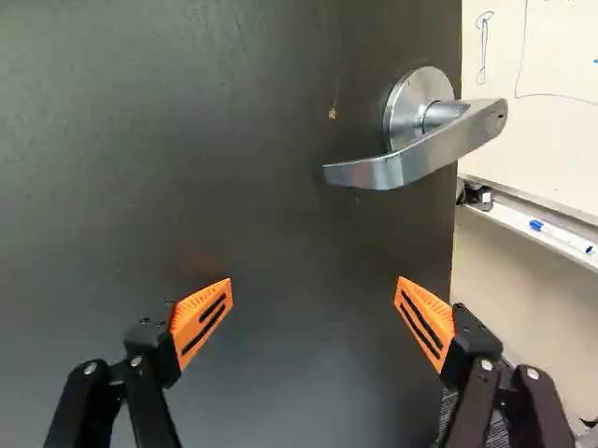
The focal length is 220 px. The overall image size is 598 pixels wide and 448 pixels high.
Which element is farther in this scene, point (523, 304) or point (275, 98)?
point (523, 304)

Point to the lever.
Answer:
(411, 154)

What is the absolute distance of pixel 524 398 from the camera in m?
0.092

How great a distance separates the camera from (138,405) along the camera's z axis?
85 mm

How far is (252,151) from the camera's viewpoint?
0.188 meters

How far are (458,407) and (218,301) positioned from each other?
15.0cm

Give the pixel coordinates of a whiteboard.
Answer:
[537, 93]

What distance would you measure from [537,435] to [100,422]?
175mm

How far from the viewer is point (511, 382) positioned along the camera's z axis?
0.100 meters

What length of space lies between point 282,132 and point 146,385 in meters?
0.189

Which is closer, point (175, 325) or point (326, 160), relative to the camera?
point (175, 325)

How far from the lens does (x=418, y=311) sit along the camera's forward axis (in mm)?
148

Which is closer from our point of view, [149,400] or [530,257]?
[149,400]

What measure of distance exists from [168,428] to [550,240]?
2.314 ft

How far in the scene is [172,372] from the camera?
0.116 metres

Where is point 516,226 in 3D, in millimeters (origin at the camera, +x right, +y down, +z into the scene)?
(504, -19, 526)

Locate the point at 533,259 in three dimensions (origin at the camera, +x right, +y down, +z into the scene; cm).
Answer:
(69.3, 7.9, 66.7)

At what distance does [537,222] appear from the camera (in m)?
0.506

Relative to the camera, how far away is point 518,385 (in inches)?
3.83
